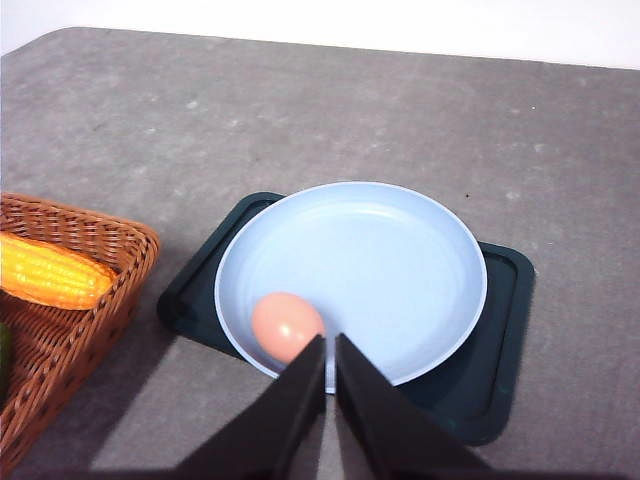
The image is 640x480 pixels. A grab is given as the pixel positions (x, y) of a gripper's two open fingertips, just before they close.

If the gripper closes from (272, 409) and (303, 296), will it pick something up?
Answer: Yes

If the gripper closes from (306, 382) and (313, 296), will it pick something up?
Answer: Yes

